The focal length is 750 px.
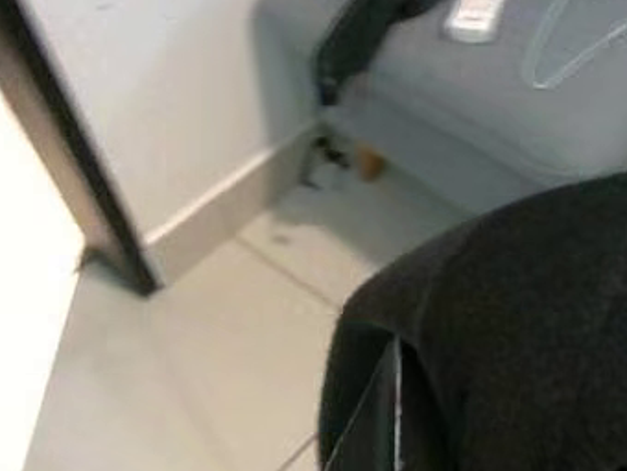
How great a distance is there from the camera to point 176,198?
3.661 ft

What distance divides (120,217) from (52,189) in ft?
0.460

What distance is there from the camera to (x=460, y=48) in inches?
33.42

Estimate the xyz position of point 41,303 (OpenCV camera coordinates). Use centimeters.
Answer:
(-38.8, 9.8, 113.9)

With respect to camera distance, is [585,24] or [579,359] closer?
[579,359]

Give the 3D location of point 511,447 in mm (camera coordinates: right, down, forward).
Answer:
(19, 20, 70)

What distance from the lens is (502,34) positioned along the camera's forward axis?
853 millimetres

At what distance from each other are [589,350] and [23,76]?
91.5 cm

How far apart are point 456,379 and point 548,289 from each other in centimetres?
1.4

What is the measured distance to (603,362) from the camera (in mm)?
76

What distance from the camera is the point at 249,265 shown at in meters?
1.155

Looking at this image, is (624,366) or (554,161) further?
(554,161)

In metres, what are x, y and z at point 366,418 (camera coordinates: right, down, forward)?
(0.006, 0.020, 0.082)

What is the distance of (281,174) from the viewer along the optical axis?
1.235 metres

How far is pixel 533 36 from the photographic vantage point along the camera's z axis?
0.850m

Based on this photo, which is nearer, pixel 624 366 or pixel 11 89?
pixel 624 366

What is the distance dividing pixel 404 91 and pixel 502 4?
16.4cm

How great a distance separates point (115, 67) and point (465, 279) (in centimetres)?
90.9

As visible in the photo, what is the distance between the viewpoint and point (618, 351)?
3.07 inches

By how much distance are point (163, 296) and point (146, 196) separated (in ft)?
0.500

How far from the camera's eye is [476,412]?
74 millimetres
